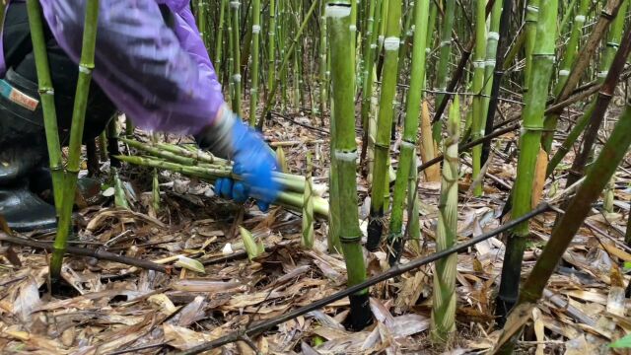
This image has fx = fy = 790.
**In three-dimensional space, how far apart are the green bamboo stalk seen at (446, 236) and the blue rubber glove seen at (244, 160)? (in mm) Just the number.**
470

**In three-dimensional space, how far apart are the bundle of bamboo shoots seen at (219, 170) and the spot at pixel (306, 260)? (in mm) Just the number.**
289

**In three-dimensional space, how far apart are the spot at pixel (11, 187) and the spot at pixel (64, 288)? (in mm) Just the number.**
292

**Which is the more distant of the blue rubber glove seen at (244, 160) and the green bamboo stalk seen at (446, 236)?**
blue rubber glove

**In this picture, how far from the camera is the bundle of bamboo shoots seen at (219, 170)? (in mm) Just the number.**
1323

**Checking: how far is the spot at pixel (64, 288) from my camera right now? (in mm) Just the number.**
1080

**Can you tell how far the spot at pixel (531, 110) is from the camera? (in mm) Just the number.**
825

